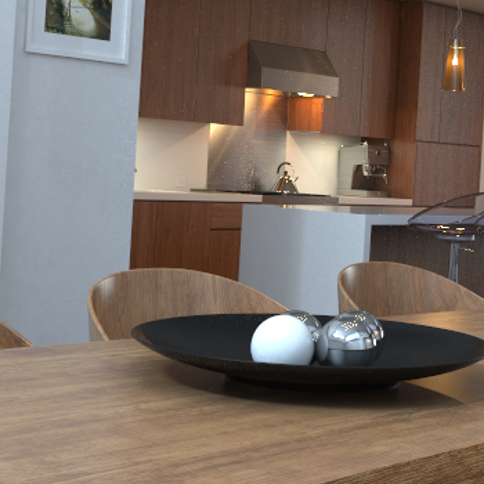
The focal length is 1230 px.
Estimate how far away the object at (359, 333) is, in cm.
205.7
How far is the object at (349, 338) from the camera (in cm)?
195.6
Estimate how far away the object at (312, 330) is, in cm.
204.2
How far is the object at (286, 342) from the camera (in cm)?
193.9
